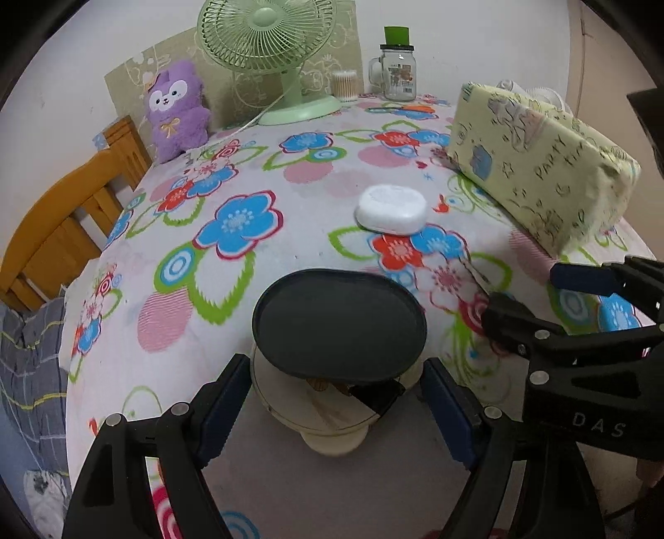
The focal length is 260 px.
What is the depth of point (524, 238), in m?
0.16
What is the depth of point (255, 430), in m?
0.11
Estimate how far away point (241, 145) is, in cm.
34.1
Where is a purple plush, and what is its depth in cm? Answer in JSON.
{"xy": [178, 118], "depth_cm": 33.3}
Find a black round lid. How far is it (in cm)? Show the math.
Position in the image: (328, 324)
Edge pixels: (252, 318), (426, 335)
Size in pixels = √((426 − 252)² + (335 − 318)²) = 175 px
True size ≈ 7.4 cm
Depth = focal length × true size ÷ size in pixels = 260 × 7.4 ÷ 175 = 11.0 cm
